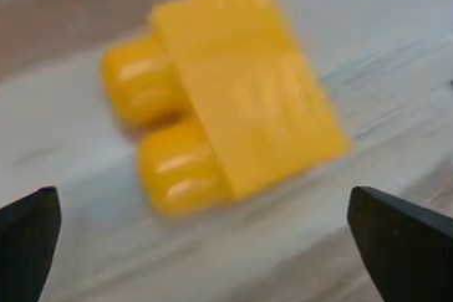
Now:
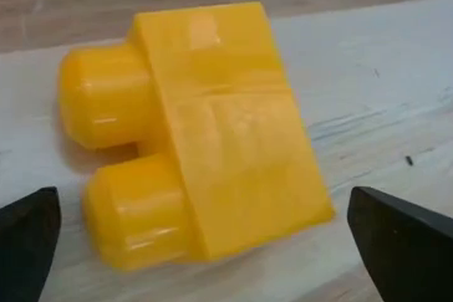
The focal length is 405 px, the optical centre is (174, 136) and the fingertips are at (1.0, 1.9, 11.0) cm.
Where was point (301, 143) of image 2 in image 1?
[309, 93]
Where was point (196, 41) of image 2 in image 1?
[204, 22]
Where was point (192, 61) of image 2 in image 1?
[203, 40]
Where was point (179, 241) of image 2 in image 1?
[213, 188]
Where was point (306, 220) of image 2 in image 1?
[319, 158]
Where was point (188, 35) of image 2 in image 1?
[197, 18]
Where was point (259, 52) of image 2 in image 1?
[262, 20]
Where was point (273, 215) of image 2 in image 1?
[288, 158]
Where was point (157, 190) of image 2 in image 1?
[188, 150]
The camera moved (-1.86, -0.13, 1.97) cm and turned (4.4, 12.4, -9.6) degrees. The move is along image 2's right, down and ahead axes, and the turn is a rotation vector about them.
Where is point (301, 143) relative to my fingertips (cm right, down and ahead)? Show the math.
Same point in image 1: (309, 93)
Lens distortion: small
With the camera's turn undone = (309, 93) rotated by (-4.4, -12.4, 9.6) degrees = (219, 140)
Disparity in x = 219 - 301 = -82 px
Pixels from centre = 219 - 174 = 45 px
Depth = (focal length * move right - pixels from centre * move ahead) / disparity = (405 * (-1.86) - 45 * 1.97) / (-82) = (-753.3 - 88.65) / (-82) = -841.95 / (-82) = 10.3 cm
Right of the camera = (x - centre x) * depth / focal length = (301 - 174) * 10.3 / 405 = 3.2 cm
Down from the camera = (y - centre y) * depth / focal length = (143 - 136) * 10.3 / 405 = 0.2 cm
From the fingertips = (right, down, depth) - fingertips = (3.2, 0.2, 10.3) - (1.0, 1.9, 11.0) = (2.2, -1.7, -0.7) cm
Between the fingers? no
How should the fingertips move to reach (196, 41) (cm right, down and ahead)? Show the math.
Same point in image 1: (204, 22)
Lens distortion: small
With the camera's turn undone = (204, 22) rotated by (-4.4, -12.4, 9.6) degrees = (132, 54)
Disparity in x = 132 - 196 = -64 px
Pixels from centre = 132 - 174 = -42 px
Depth = (focal length * move right - pixels from centre * move ahead) / disparity = (405 * (-1.86) - (-42) * 1.97) / (-64) = (-753.3 - (-82.74)) / (-64) = -670.56 / (-64) = 10.5 cm
Right of the camera = (x - centre x) * depth / focal length = (196 - 174) * 10.5 / 405 = 0.6 cm
Down from the camera = (y - centre y) * depth / focal length = (41 - 136) * 10.5 / 405 = -2.5 cm
From the fingertips = (right, down, depth) - fingertips = (0.6, -2.5, 10.5) - (1.0, 1.9, 11.0) = (-0.4, -4.4, -0.5) cm
Between the fingers? no
